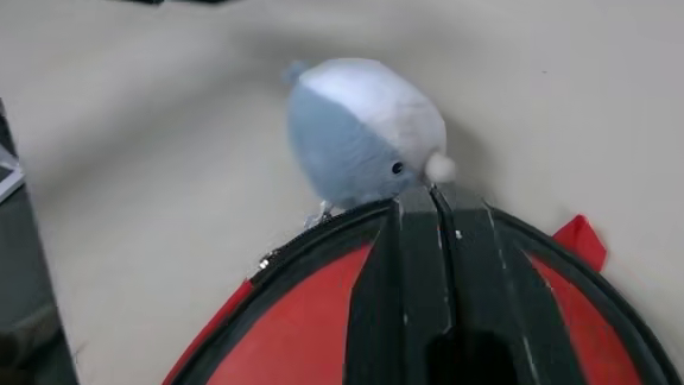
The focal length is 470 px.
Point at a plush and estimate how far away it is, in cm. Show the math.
Location: (368, 136)
Opposite edges: (291, 146), (434, 106)
Size in pixels = sqrt((434 - 291)^2 + (146 - 106)^2) = 148 px
Real size ≈ 6.7 cm
Distance = focal length * real size / size in pixels = 470 * 6.7 / 148 = 21.3 cm
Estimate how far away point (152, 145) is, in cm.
30.1
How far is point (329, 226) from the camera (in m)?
0.181
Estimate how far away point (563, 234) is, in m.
0.197
